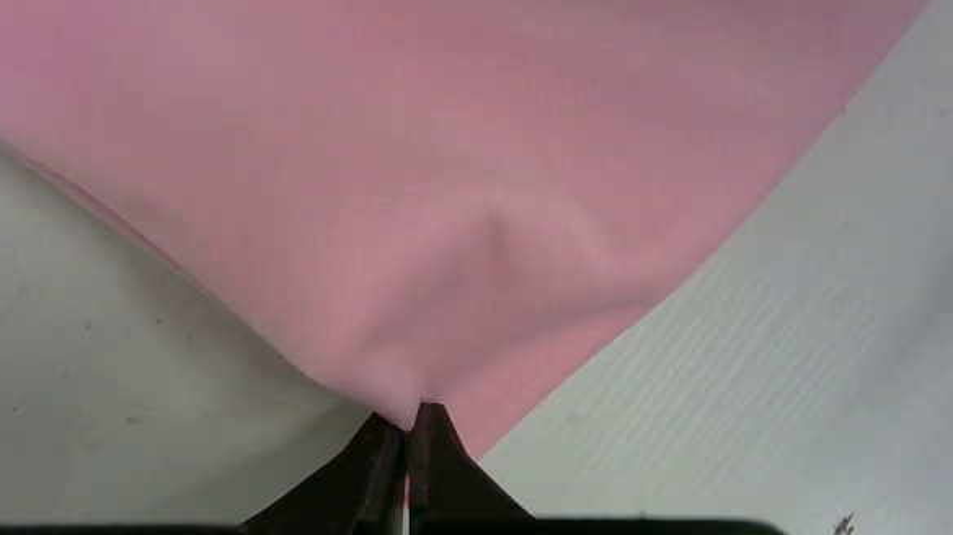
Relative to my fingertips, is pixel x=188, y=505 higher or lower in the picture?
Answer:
lower
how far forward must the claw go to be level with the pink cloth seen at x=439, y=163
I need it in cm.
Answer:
around 3.0cm
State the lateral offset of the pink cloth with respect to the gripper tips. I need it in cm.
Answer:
0.7cm right
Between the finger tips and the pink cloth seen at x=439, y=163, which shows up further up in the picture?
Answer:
the pink cloth seen at x=439, y=163
